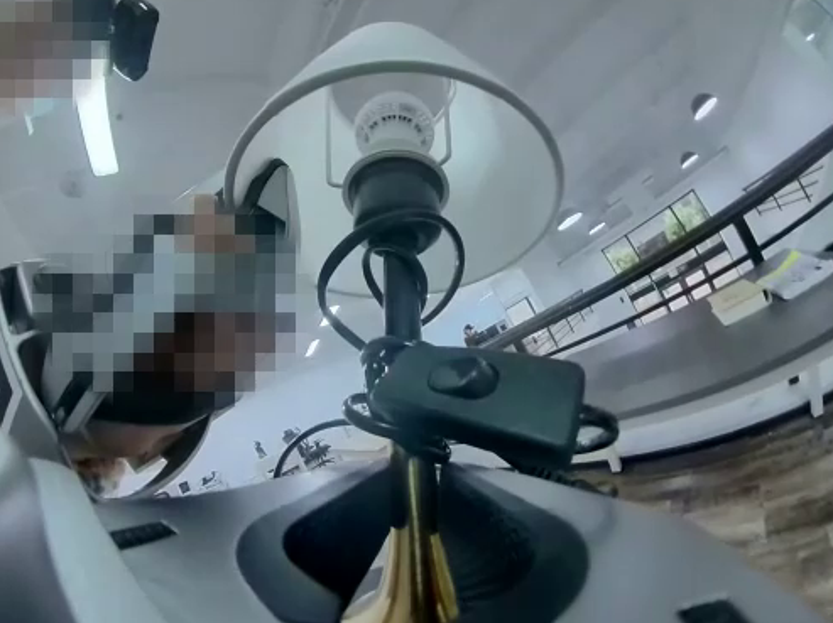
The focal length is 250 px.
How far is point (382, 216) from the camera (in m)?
0.125
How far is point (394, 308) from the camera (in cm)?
11.6
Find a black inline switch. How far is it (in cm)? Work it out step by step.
Pixel: (473, 379)
Opposite edges: (431, 371), (498, 382)
Size in pixels = sqrt((498 - 431)^2 + (382 - 371)^2) = 68 px
Actual size: about 2.6 cm
Distance = focal length * actual size / size in pixels = 250 * 2.6 / 68 = 9.6 cm
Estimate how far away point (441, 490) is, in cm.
9.6
